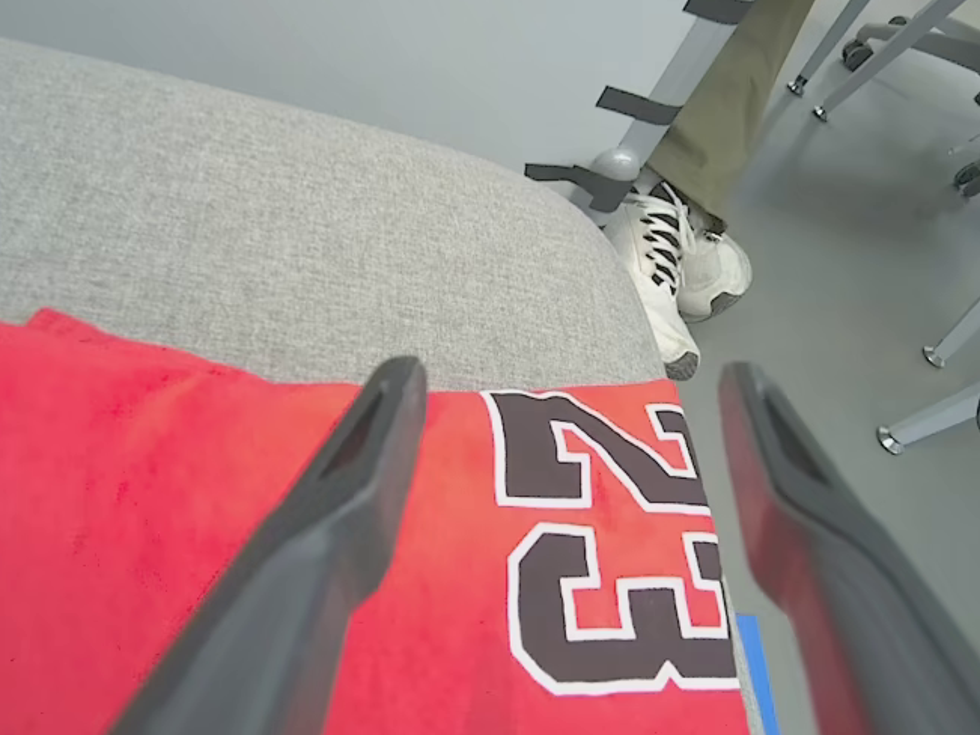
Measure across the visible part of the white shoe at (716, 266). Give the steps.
Physical size ≈ 9.4 cm
Edges: (711, 314), (720, 234)
Size in the image = √((720 − 711)² + (314 − 234)²) = 81 px
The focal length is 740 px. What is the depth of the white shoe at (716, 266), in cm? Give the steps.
Depth = focal length × physical size / size in the image = 740 × 9.4 / 81 = 85.9 cm
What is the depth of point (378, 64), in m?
0.530
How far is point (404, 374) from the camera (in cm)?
10.2
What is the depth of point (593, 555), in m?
0.209
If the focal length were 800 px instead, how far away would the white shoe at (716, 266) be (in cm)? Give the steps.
Depth = focal length × physical size / size in the image = 800 × 9.4 / 81 = 92.8 cm
